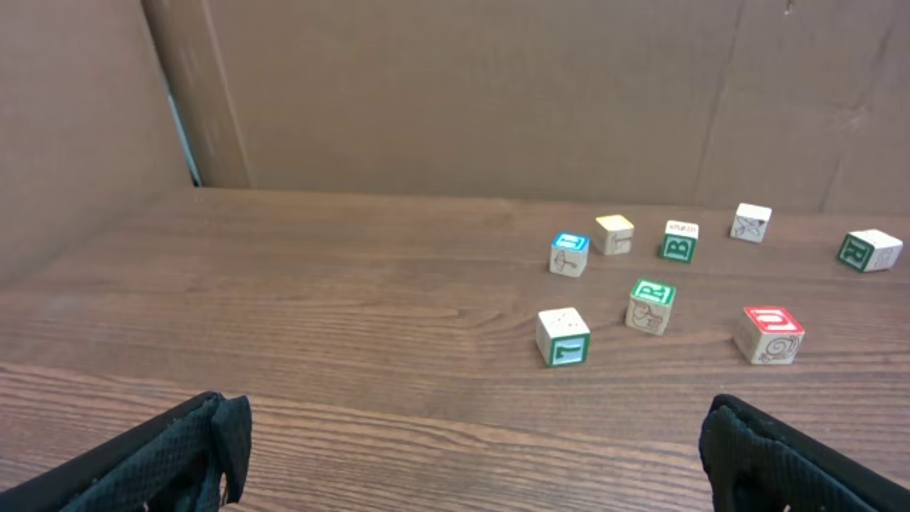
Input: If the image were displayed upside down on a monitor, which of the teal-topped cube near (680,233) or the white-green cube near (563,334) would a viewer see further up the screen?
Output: the white-green cube
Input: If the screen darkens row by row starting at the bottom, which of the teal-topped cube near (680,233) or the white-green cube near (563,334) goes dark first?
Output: the white-green cube
